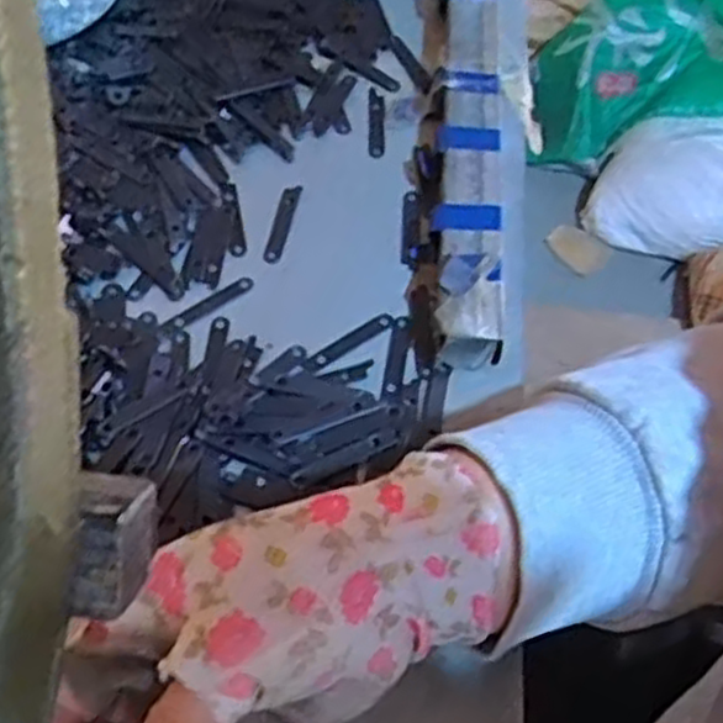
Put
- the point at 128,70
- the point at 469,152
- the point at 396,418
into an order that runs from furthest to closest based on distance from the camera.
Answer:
the point at 128,70
the point at 469,152
the point at 396,418

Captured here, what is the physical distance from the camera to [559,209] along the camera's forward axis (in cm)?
164.1

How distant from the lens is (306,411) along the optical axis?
0.41 m

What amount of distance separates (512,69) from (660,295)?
111.7 cm

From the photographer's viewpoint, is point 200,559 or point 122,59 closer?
point 200,559

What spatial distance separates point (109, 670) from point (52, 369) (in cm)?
16.0

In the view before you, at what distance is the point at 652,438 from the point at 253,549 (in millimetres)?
135

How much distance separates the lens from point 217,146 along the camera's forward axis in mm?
505

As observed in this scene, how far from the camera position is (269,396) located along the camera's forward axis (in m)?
0.41

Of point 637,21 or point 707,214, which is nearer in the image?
point 707,214

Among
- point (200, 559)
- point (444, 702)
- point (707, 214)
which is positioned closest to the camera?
point (200, 559)

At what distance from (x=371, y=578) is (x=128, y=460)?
6.02 inches

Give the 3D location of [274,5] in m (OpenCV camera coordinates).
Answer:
(-0.051, -0.211, 0.576)

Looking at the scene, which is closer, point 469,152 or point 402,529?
point 402,529

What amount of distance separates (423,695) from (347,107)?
1.074 ft

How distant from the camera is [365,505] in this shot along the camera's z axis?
27.8 centimetres

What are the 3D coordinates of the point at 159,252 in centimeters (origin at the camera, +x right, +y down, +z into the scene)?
(-9.7, -5.2, 45.9)

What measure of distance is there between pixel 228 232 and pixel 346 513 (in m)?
0.23

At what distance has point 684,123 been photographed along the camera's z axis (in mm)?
1632

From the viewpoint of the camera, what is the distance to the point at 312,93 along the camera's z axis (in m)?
0.54

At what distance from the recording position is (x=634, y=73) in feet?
5.52

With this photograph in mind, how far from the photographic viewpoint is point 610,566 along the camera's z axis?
1.002 feet

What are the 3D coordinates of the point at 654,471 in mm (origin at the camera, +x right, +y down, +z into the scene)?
(96, 36, 302)
